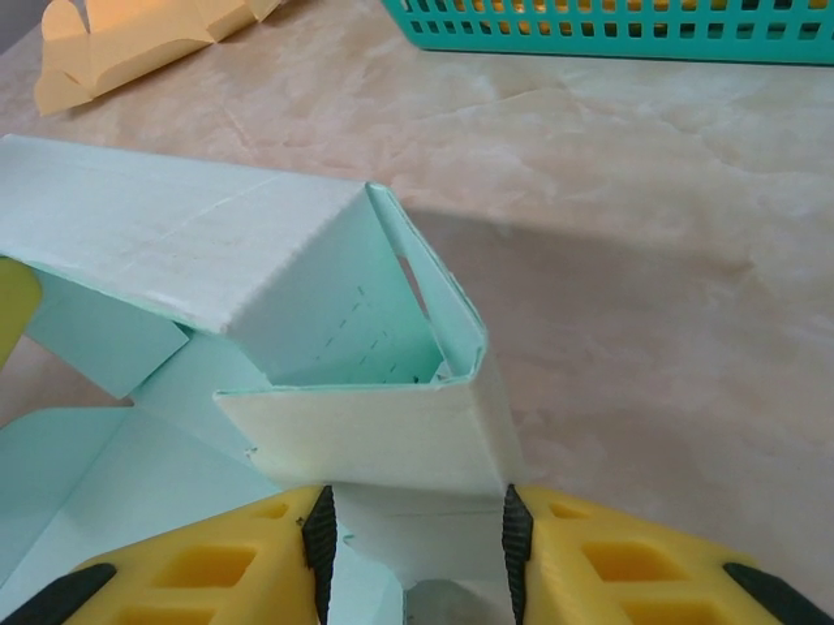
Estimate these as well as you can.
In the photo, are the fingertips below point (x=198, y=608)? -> no
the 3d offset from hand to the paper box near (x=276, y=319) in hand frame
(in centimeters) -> 2.2cm to the left, then 3.8cm up, then 0.3cm forward
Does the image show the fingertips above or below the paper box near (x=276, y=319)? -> below
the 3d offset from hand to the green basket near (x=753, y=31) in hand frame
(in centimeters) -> 13.4cm to the right, then 8.7cm up, then 16.1cm forward
